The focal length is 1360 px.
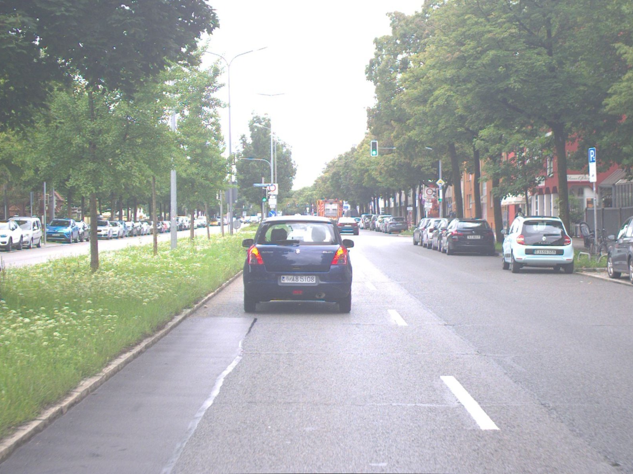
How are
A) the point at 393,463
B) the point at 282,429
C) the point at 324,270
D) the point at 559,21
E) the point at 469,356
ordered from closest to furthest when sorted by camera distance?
the point at 393,463
the point at 282,429
the point at 469,356
the point at 324,270
the point at 559,21

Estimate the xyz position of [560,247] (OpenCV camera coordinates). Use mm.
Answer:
(6470, 279, 35855)

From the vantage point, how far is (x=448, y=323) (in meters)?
18.9

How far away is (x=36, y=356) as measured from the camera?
1133 centimetres

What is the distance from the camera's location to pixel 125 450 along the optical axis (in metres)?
8.52

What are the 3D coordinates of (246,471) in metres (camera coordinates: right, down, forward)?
(-0.41, 1.37, 7.98)

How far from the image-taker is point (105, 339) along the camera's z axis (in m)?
13.1

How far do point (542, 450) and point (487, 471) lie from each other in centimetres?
83

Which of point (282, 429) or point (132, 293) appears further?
point (132, 293)

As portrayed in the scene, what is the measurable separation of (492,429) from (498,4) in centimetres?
3456

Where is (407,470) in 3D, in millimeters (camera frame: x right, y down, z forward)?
(534, 1367, 7979)

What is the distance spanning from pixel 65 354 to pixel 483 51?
3170 cm

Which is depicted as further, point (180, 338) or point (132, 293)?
point (132, 293)

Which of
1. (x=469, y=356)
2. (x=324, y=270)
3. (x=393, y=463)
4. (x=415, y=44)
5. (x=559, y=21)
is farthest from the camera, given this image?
(x=415, y=44)

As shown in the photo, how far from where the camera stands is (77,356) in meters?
11.6

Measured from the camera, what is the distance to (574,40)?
2065 inches

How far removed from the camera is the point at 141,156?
2570 centimetres

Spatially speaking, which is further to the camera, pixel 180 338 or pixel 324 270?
pixel 324 270

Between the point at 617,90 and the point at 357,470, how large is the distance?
126ft

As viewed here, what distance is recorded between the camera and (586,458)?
332 inches

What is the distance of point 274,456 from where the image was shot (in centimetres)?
845

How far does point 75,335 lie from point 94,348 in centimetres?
74

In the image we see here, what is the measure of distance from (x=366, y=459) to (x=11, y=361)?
11.9 feet
